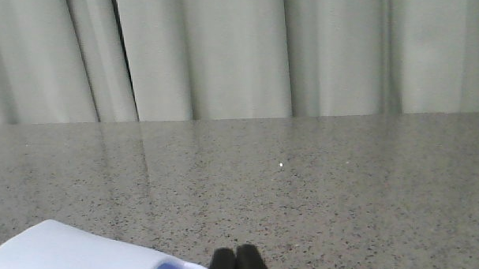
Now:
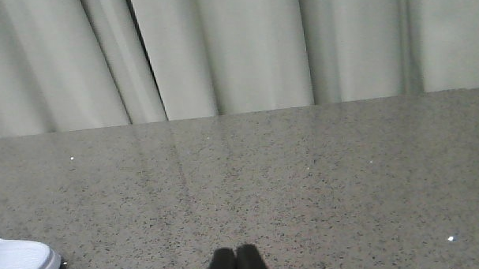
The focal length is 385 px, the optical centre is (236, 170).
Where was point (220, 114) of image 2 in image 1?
[194, 119]
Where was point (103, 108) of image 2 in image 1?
[71, 102]
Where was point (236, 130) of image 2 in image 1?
[209, 132]
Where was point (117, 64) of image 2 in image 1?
[93, 57]
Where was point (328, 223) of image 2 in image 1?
[298, 211]
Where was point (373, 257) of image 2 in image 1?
[346, 242]
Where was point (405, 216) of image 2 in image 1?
[382, 208]
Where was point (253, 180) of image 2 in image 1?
[221, 171]
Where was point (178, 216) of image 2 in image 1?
[132, 198]
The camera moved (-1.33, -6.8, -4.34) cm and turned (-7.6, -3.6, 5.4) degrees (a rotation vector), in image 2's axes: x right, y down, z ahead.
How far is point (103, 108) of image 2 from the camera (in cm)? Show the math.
Same point in image 1: (71, 102)
Lens distortion: small
Without the rotation = (71, 102) rotated by (7.6, 3.6, -5.4) degrees = (86, 65)
Shift in y = 65 - 108 = -43 px
Pixels from centre = 65 - 170 = -105 px
Depth = (focal length * move down - pixels from centre * move ahead) / shift = (385 * (-6.8) - (-105) * (-4.34)) / (-43) = (-2618 - 455.7) / (-43) = -3073.7 / (-43) = 71.5 cm
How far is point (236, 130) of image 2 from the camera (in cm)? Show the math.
Same point in image 1: (209, 132)
Lens distortion: small
Without the rotation = (209, 132) rotated by (7.6, 3.6, -5.4) degrees = (227, 81)
Shift in y = 81 - 130 = -49 px
Pixels from centre = 81 - 170 = -89 px
Depth = (focal length * move down - pixels from centre * move ahead) / shift = (385 * (-6.8) - (-89) * (-4.34)) / (-49) = (-2618 - 386.26) / (-49) = -3004.26 / (-49) = 61.3 cm
